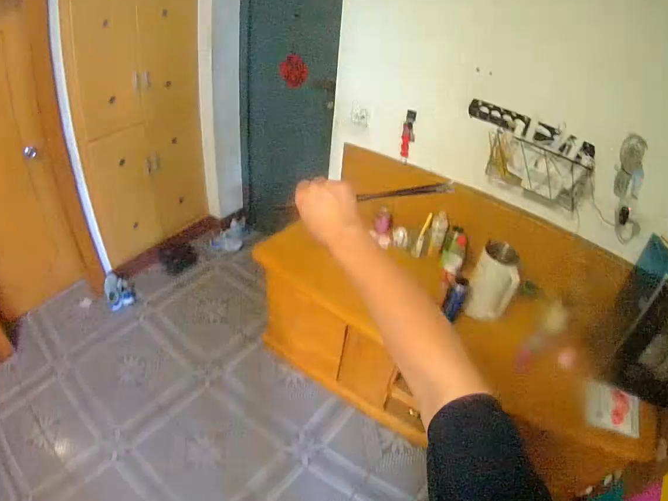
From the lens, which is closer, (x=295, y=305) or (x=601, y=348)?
(x=601, y=348)

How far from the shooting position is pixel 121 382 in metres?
1.489

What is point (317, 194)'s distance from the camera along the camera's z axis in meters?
0.469

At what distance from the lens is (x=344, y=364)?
153.7cm

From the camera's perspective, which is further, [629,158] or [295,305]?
[295,305]

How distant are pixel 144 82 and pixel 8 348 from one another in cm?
171.7

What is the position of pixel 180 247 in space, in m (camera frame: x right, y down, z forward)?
(-0.998, -0.012, 2.213)

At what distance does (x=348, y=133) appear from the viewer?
4.994ft

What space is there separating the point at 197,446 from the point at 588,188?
1844 millimetres

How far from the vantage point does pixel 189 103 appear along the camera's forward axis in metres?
1.901

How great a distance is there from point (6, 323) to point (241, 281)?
156.6 cm

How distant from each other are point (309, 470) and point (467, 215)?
4.015ft

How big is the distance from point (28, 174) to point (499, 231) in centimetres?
236.6

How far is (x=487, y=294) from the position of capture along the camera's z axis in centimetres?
113.1

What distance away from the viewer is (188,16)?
1576 mm

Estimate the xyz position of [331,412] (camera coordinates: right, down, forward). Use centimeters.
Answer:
(-0.1, 74.3, 154.6)

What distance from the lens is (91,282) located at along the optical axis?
182.1 centimetres

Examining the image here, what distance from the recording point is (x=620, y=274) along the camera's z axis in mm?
997

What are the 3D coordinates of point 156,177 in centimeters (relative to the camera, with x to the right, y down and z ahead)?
(-103.3, -42.3, 189.8)

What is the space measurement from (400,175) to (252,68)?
121.4 centimetres
